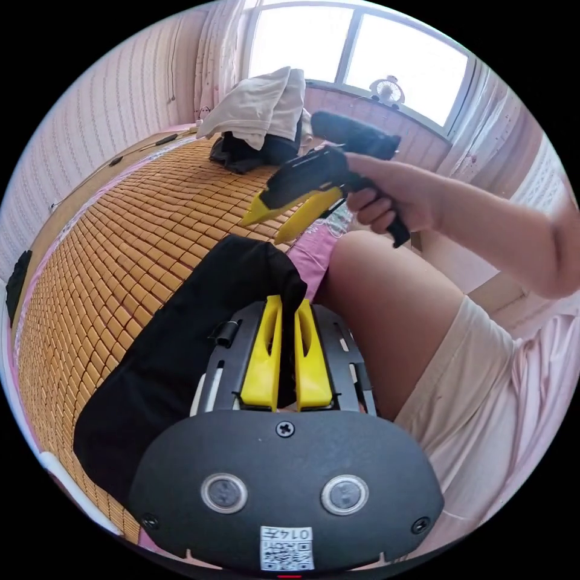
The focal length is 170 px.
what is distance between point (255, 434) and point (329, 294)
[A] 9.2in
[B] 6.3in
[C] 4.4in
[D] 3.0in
A
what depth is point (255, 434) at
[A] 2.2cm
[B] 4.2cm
B
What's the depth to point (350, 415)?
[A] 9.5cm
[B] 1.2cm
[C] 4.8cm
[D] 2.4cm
C
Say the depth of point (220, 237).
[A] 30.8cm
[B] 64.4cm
A
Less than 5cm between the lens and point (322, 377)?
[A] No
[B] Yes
A
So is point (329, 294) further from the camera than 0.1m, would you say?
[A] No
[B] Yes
B
